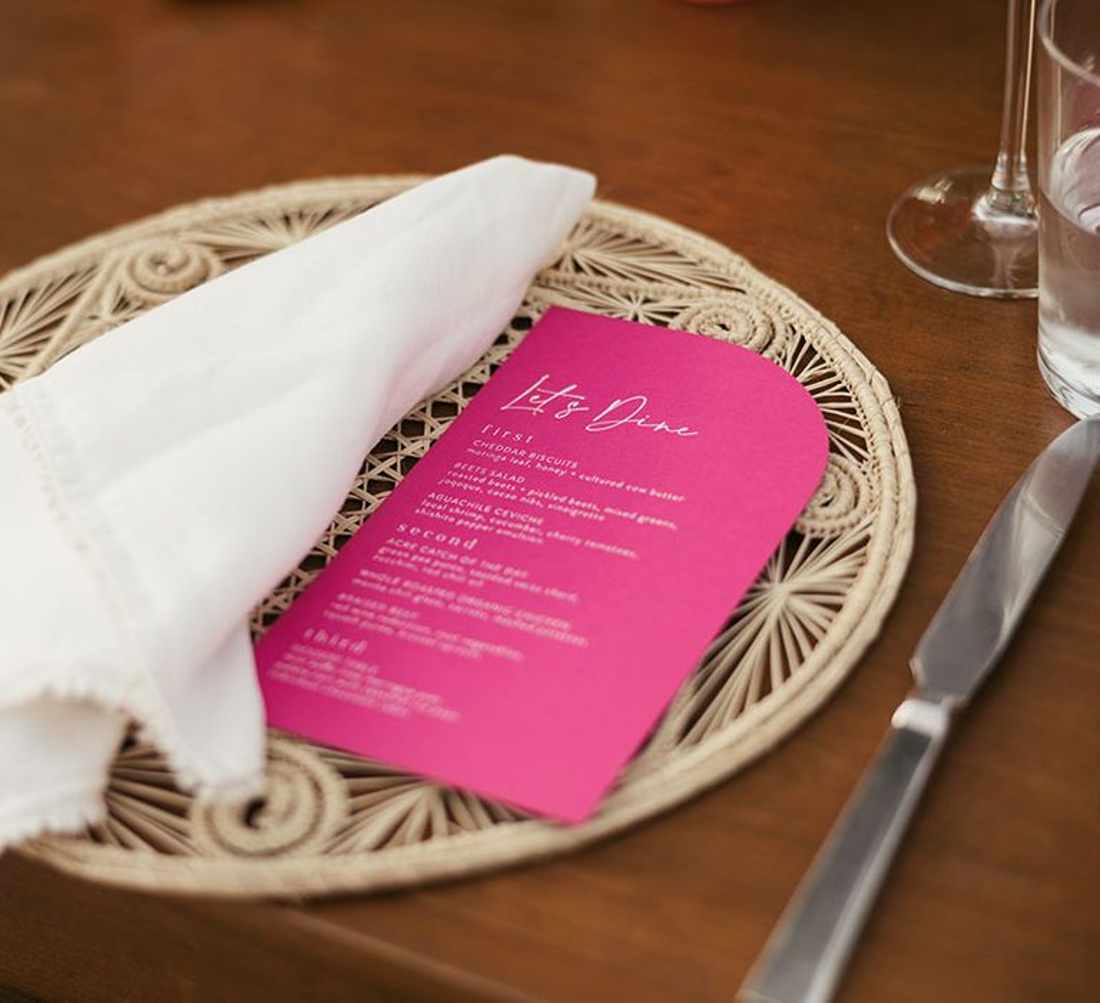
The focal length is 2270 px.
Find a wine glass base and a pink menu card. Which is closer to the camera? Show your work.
Wine glass base: at (966, 237), depth: about 88.4 cm
Pink menu card: at (553, 562), depth: about 73.8 cm
Comparison: 73.8 < 88.4
Closer: pink menu card
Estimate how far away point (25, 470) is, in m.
0.725
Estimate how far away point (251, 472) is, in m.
0.717
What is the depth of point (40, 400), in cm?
74.7
